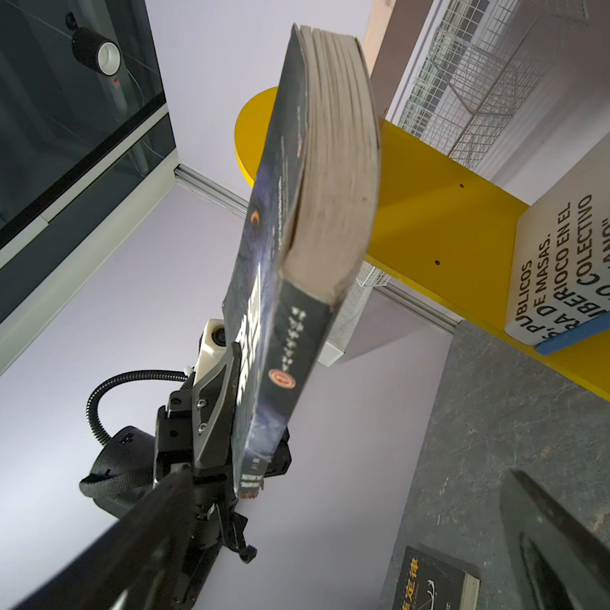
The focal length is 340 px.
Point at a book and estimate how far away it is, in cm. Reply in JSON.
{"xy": [271, 329], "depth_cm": 7.8}
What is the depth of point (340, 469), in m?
0.808
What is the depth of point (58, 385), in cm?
75.7
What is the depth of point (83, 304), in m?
0.838
